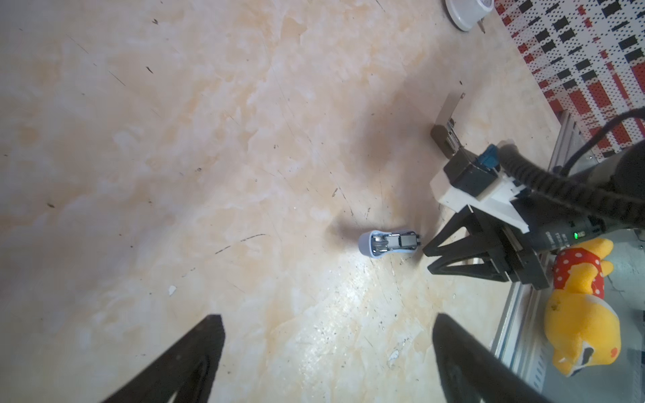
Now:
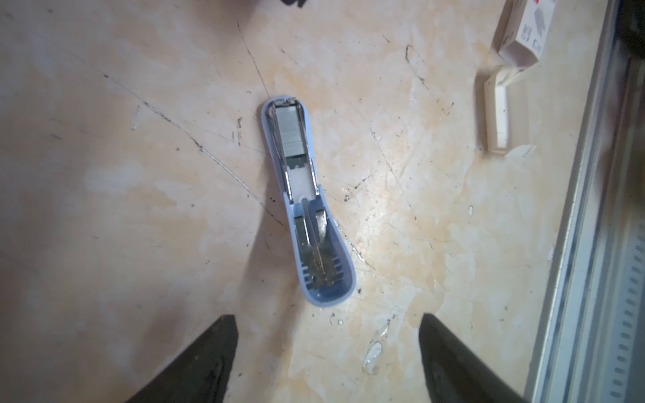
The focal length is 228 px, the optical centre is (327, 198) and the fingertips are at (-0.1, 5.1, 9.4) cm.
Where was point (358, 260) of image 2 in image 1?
[398, 298]
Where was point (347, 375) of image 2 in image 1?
[379, 362]
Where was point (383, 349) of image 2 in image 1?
[399, 356]
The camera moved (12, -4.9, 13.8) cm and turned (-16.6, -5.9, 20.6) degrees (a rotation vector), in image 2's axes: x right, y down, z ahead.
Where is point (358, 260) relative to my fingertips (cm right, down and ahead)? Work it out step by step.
Same point in image 1: (398, 298)
Lens distortion: small
Corrected for the turn = (398, 298) rotated by (16.6, 5.9, -20.6) degrees = (438, 196)
Parallax in x = 438 − 358 = 80 px
Pixels from centre = 438 − 327 = 111 px
Depth = (focal length × move right − pixels from centre × move ahead) ÷ parallax = (228 × 12 − 111 × 13.8) ÷ 80 = (2736 − 1531.8) ÷ 80 = 1204.2 ÷ 80 = 15.1 cm
Right of the camera ≈ 2.0 cm
Down from the camera ≈ 3.8 cm
Offset = (right, down, depth) − fingertips = (2.0, 3.8, 15.1) − (-0.1, 5.1, 9.4) = (2.1, -1.3, 5.7) cm
Would the fingertips close on that exact spot? no
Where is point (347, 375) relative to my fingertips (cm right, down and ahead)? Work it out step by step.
Same point in image 1: (379, 362)
Lens distortion: small
Corrected for the turn = (379, 362) rotated by (16.6, 5.9, -20.6) degrees = (434, 254)
Parallax in y = 254 − 375 = -121 px
Pixels from centre = 254 − 198 = 56 px
Depth = (focal length × move down − pixels from centre × move ahead) ÷ parallax = (228 × (-4.9) − 56 × 13.8) ÷ (-121) = (-1117.2 − 772.8) ÷ (-121) = -1890 ÷ (-121) = 15.6 cm
Right of the camera ≈ 1.4 cm
Down from the camera ≈ 11.4 cm
Offset = (right, down, depth) − fingertips = (1.4, 11.4, 15.6) − (-0.1, 5.1, 9.4) = (1.5, 6.3, 6.2) cm
Would the fingertips close on that exact spot? no
